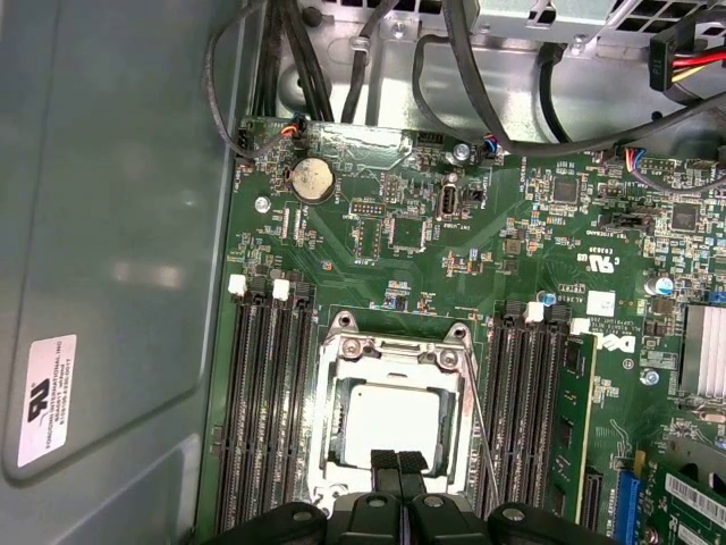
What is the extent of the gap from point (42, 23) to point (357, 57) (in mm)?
166

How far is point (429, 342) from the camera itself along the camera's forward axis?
0.699ft

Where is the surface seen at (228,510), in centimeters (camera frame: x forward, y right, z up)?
(21.7, -6.6, -11.3)

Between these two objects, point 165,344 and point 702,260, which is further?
point 702,260

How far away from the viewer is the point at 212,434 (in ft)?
0.720

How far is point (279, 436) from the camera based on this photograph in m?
0.218

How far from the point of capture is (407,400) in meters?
0.209

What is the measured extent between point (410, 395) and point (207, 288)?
108 mm

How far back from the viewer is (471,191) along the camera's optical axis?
21.2cm

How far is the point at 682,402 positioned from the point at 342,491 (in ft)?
0.551

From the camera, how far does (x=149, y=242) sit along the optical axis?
155mm

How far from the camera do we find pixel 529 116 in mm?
231

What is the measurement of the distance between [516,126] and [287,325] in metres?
0.155

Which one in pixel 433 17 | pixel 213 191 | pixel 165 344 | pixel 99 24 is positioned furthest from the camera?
pixel 433 17

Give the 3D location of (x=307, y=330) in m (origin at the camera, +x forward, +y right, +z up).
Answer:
(0.217, -0.027, -0.025)

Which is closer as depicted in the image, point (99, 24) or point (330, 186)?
point (99, 24)

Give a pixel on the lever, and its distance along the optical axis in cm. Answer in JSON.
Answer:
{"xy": [482, 424], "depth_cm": 21.4}

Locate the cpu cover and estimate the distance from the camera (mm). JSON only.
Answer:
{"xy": [391, 361], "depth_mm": 211}

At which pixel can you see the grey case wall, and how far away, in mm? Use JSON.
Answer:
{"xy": [115, 227], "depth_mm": 133}

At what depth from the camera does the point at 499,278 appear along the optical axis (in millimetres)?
217
